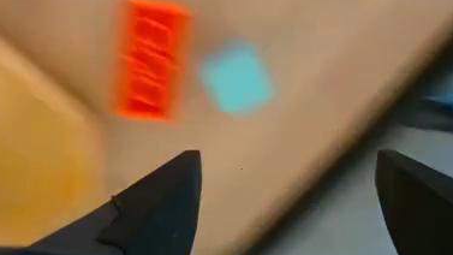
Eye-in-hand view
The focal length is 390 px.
Sweeping your gaze from the left side of the picture, which of the orange-red block at (150, 58) or the mint-green block at (237, 78) would you notice earlier?
The orange-red block.

If a cover slid in from the right edge of the image, would the orange-red block at (150, 58) be hidden before or after the mint-green block at (237, 78)?
After.

